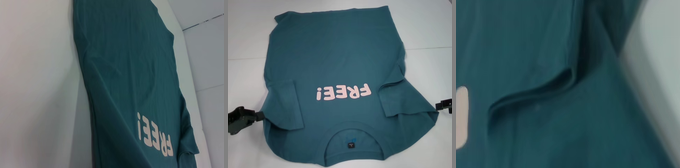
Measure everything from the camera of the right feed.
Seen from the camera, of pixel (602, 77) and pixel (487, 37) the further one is pixel (487, 37).
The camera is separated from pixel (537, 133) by 301 mm.
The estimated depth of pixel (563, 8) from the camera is 306 mm.
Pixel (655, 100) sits 274 mm from the camera.
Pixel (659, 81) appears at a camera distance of 277 mm.
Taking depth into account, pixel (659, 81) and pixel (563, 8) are 77 mm apart.
